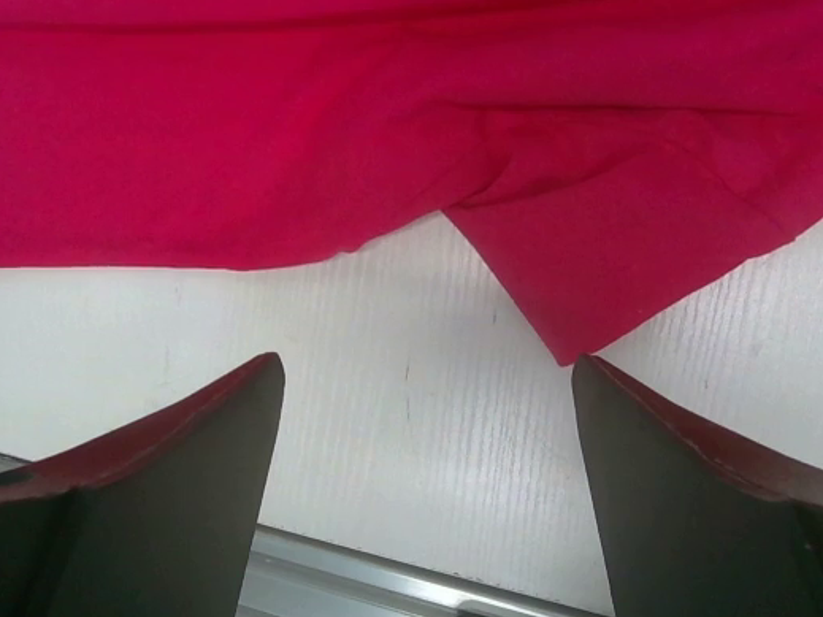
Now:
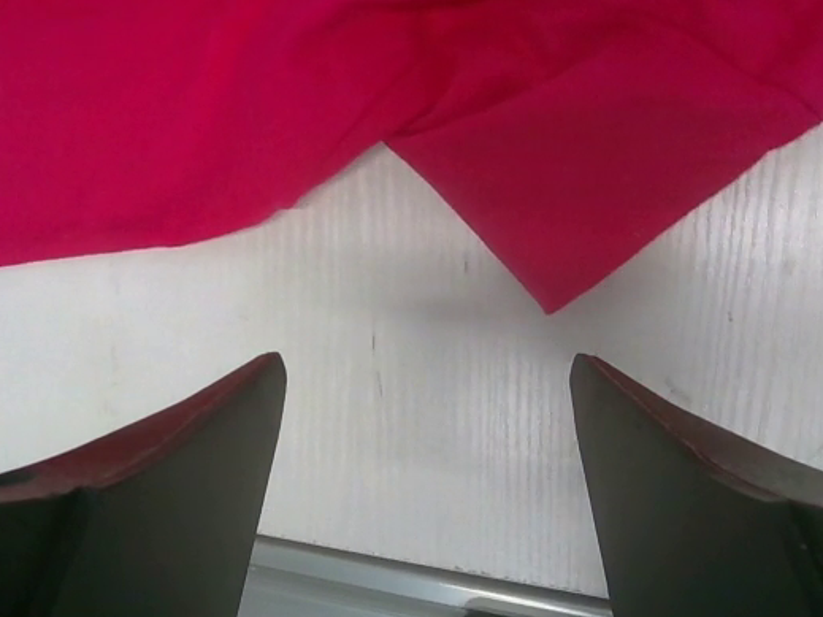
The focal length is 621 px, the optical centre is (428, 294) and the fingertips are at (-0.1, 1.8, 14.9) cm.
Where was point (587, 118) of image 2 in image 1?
[611, 214]
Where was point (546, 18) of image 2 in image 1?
[587, 132]
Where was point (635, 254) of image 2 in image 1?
[637, 326]
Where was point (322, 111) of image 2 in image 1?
[395, 180]
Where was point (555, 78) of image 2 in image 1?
[589, 180]
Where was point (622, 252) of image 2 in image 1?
[626, 323]
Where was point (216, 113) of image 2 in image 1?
[294, 163]
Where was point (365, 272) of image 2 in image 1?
[407, 313]
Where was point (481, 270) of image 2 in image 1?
[507, 323]
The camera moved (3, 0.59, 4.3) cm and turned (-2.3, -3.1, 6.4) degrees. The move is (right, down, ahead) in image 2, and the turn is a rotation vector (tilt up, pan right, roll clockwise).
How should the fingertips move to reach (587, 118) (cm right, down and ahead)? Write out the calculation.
Same point in image 1: (611, 214)
Lens distortion: small
Without the rotation = (611, 214) rotated by (2.3, 3.1, -6.4) degrees = (638, 165)
Shift in x = 638 - 587 = 51 px
Pixels from centre = 638 - 428 = 210 px
Depth = (focal length · move right - pixels from centre · move ahead) / shift = (621 · 3 - 210 · 4.3) / 51 = (1863 - 903) / 51 = 960 / 51 = 18.8 cm
Right of the camera = (x - centre x) · depth / focal length = (587 - 428) · 18.8 / 621 = 4.8 cm
Down from the camera = (y - centre y) · depth / focal length = (118 - 294) · 18.8 / 621 = -5.3 cm
From the fingertips = (right, down, depth) - fingertips = (4.8, -5.3, 18.8) - (-0.1, 1.8, 14.9) = (4.9, -7.1, 3.9) cm
Between the fingers? no
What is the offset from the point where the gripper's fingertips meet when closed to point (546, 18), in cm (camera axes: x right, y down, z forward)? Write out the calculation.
Same point in image 1: (587, 132)
Lens distortion: small
Without the rotation = (587, 132) rotated by (2.3, 3.1, -6.4) degrees = (604, 83)
Shift in y = 83 - 18 = 65 px
Pixels from centre = 83 - 294 = -211 px
Depth = (focal length · move down - pixels from centre · move ahead) / shift = (621 · 0.59 - (-211) · 4.3) / 65 = (366.39 - (-907.3)) / 65 = 1273.69 / 65 = 19.6 cm
Right of the camera = (x - centre x) · depth / focal length = (546 - 428) · 19.6 / 621 = 3.7 cm
Down from the camera = (y - centre y) · depth / focal length = (18 - 294) · 19.6 / 621 = -8.7 cm
From the fingertips = (right, down, depth) - fingertips = (3.7, -8.7, 19.6) - (-0.1, 1.8, 14.9) = (3.8, -10.5, 4.7) cm
Between the fingers? no
